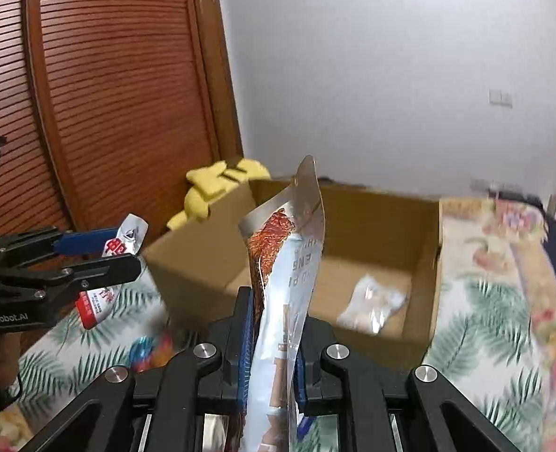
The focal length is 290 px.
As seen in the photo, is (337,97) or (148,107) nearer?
(148,107)

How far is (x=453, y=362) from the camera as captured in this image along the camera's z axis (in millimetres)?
265

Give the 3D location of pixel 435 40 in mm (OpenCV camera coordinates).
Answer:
(1001, -1146, 1333)

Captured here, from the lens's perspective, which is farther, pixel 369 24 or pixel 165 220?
pixel 369 24

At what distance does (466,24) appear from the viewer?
1.169 m

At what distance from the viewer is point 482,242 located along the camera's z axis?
0.864 meters

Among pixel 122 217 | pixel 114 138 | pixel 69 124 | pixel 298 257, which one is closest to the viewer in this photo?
pixel 298 257

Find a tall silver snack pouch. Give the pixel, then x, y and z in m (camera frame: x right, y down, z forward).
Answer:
[283,285], at (0.002, 0.023, 0.110)

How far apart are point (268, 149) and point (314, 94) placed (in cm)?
62.0

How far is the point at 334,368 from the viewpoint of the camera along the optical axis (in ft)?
0.248

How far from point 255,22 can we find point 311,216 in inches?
87.93

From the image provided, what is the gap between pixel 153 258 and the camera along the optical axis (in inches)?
12.78

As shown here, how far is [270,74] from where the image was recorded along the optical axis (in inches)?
76.75

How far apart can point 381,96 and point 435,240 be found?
173.2 cm

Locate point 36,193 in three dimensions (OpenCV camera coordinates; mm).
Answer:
(-693, -90, 615)

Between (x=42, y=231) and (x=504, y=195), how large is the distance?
88.23 inches

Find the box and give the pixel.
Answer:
(426, 238)

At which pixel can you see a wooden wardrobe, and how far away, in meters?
(88, 73), 0.651 meters

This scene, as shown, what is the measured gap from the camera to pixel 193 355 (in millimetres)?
77

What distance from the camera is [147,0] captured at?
74.5 centimetres
